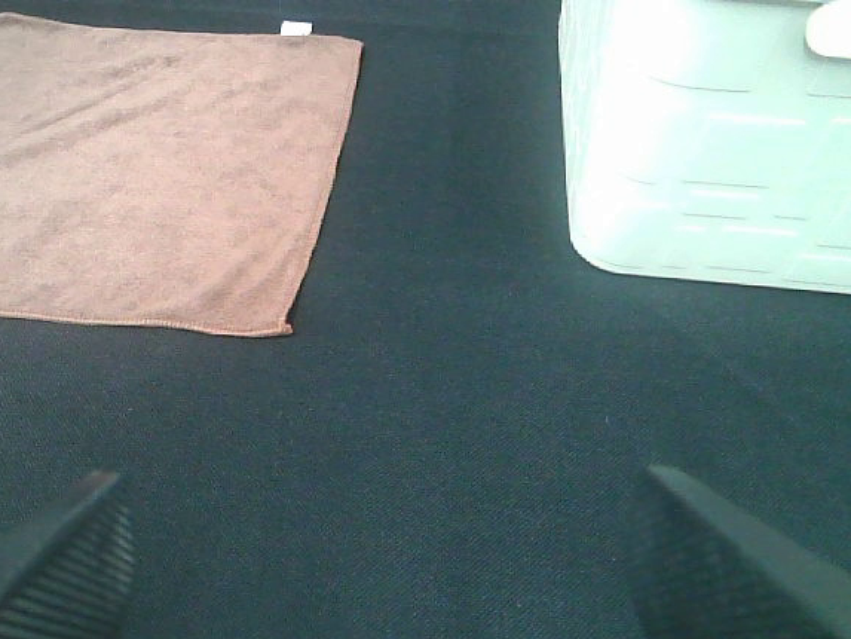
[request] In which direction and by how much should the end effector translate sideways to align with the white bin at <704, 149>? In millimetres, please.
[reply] It's 170 mm right.
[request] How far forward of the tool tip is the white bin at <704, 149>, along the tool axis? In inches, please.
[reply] 11.0 in forward.
